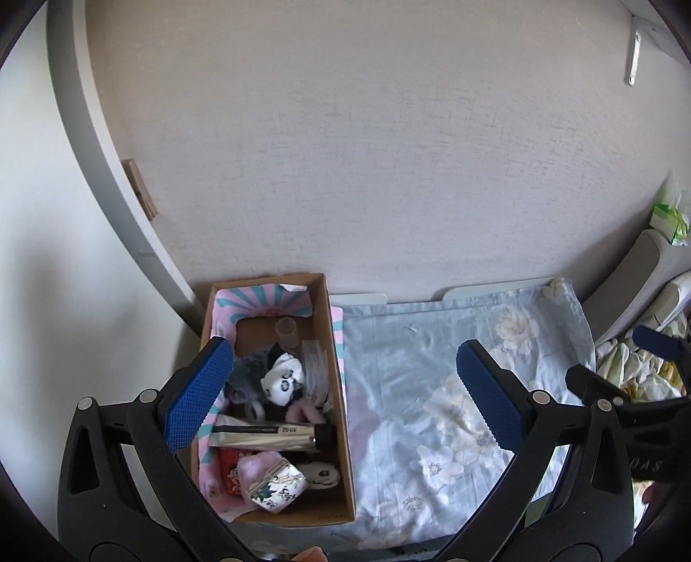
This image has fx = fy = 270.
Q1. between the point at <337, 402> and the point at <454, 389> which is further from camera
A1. The farther one is the point at <454, 389>.

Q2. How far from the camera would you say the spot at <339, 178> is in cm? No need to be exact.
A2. Approximately 27cm.

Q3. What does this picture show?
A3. It shows a black gripper with blue finger pads held over a box of mixed small items and a light-coloured cloth by a wall.

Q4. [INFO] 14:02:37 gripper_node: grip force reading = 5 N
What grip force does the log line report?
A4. 5 N

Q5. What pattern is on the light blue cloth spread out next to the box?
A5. It has a pattern of large pale flowers.

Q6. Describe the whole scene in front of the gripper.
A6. An open cardboard box full of assorted small items sits beside a light blue cloth, against a plain pale wall. A smooth white panel stands on the left, and some crumpled fabric and a green and white package are on the right. The black gripper's two fingers, with blue pads, reach in from the bottom.

